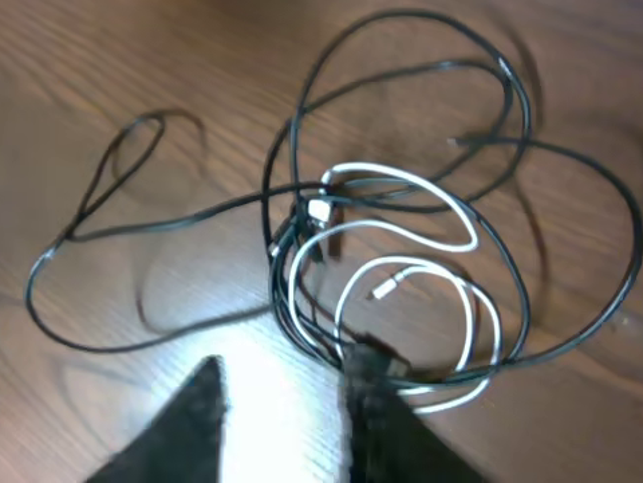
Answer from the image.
### Looking down the gripper's axis, how far ahead of the tips is the small white plug at (319, 209)? [millimetres]
235

### Tell me if the small white plug at (319, 209) is further right than the fingers.
yes

